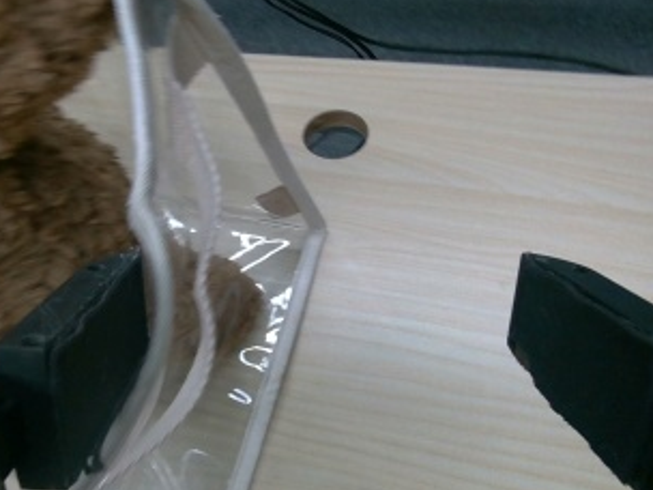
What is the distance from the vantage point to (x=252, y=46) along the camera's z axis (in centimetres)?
143.0

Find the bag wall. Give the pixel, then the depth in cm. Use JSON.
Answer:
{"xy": [241, 278], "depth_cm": 28.4}

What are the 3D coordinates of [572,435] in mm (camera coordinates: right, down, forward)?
(123, 96, 246)

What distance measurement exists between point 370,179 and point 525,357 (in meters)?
0.249

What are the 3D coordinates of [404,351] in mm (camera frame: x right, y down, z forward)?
(44, 61, 271)

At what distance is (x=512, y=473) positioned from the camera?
23.8 centimetres

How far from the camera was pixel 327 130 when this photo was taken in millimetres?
367

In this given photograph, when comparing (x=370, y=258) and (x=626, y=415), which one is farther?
(x=370, y=258)

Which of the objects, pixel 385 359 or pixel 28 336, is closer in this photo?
pixel 28 336

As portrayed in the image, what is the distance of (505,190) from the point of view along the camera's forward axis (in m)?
0.322

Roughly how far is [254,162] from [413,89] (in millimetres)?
140

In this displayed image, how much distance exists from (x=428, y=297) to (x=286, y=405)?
0.105 metres

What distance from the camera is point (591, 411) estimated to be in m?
0.078

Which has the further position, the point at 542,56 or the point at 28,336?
the point at 542,56

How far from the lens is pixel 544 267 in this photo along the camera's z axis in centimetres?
9.0

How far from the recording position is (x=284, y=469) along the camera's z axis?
0.798ft

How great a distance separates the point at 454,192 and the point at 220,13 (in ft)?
4.845

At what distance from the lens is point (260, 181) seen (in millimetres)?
340
